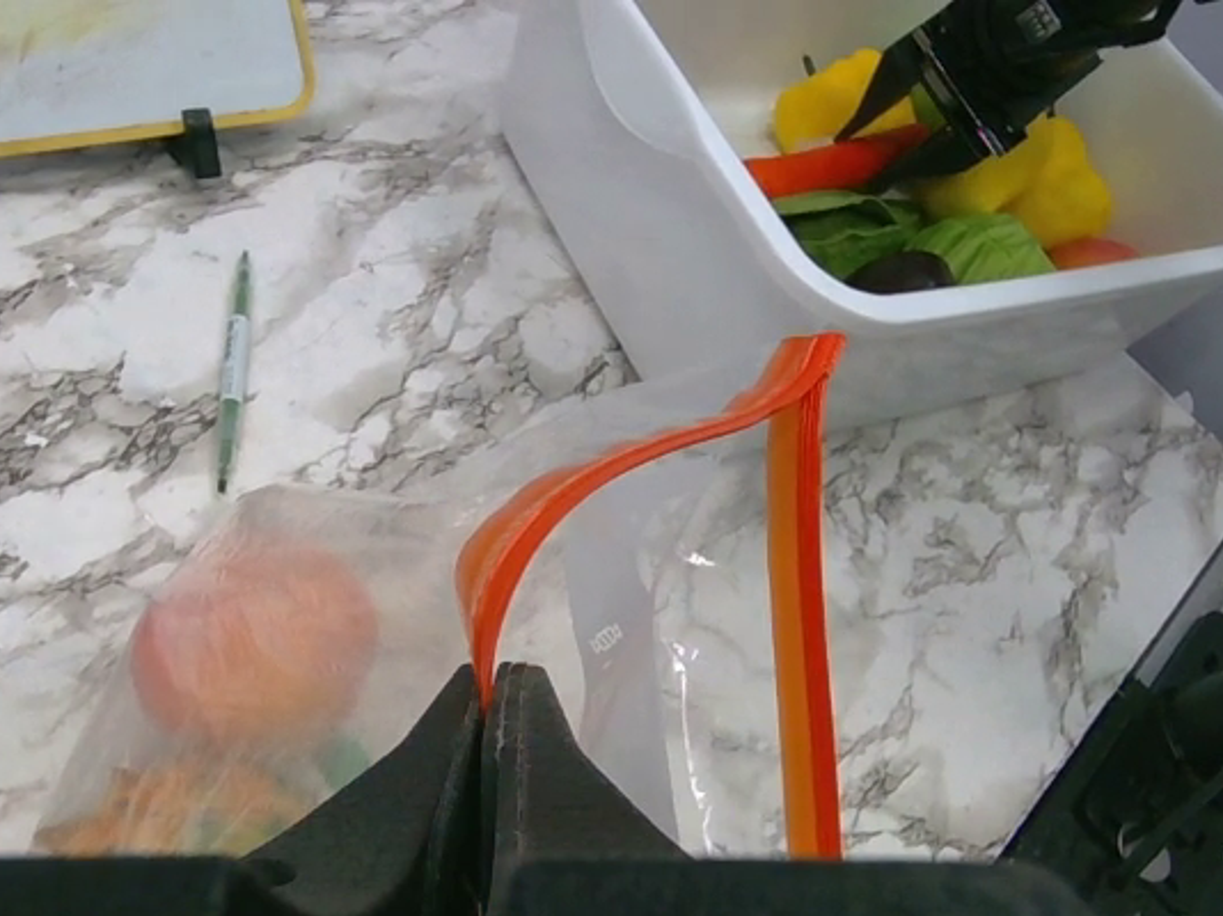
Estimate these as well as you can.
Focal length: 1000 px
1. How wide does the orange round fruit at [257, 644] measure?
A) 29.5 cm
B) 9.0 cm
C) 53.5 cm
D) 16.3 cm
B
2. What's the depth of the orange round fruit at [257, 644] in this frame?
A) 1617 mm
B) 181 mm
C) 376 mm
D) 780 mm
C
